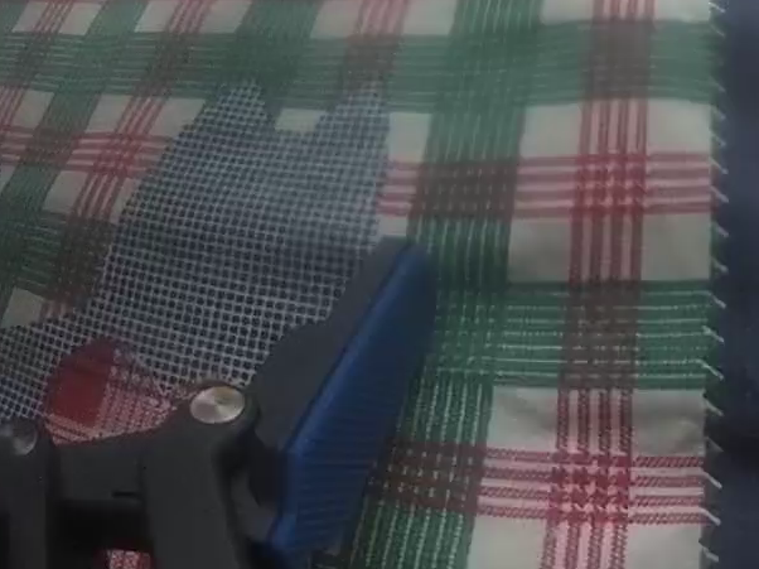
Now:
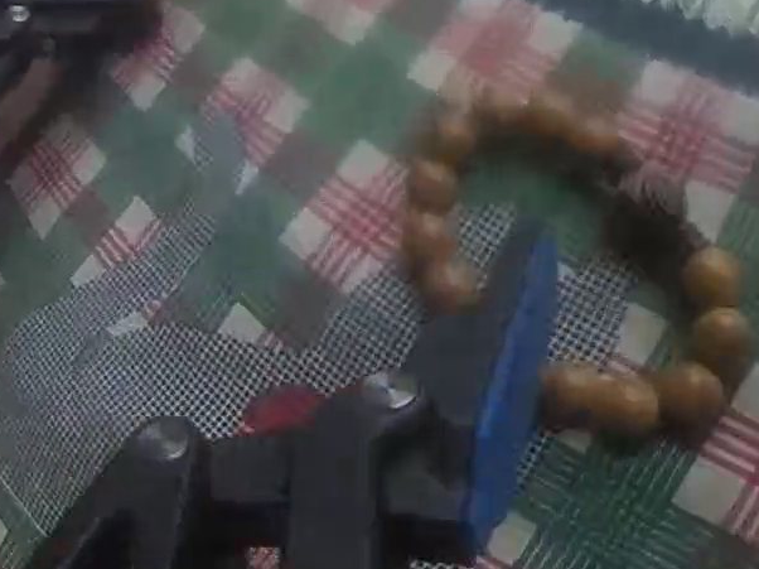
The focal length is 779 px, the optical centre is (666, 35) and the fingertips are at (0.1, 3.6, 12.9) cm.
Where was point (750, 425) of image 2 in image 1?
[550, 163]
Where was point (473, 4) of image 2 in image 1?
out of view
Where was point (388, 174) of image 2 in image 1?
[132, 109]
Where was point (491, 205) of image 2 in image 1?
[232, 89]
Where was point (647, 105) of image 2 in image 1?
out of view
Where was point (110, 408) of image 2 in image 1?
out of view
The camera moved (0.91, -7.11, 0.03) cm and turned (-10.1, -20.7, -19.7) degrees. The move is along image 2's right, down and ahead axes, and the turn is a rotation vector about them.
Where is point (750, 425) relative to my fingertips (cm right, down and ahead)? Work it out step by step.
Match in image 1: (550, 163)
Lens distortion: too large to triangulate
Depth by eye: about 12.7 cm
Right of the camera: about 1.5 cm
Down from the camera: about 7.0 cm
Offset = (right, down, depth) - fingertips = (1.5, 7.0, 12.7) - (0.1, 3.6, 12.9) = (1.4, 3.4, -0.2) cm
Between the fingers? no
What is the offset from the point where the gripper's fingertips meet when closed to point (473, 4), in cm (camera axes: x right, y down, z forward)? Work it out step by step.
Match in image 1: out of view, so can't triangulate
Depth by eye: about 18.6 cm
Right of the camera = (x - centre x) * depth / focal length = (473 - 666) * 18.6 / 779 = -4.6 cm
Down from the camera = (y - centre y) * depth / focal length = (4 - 35) * 18.6 / 779 = -0.7 cm
Offset = (right, down, depth) - fingertips = (-4.6, -0.7, 18.6) - (0.1, 3.6, 12.9) = (-4.7, -4.3, 5.7) cm
Between the fingers? no
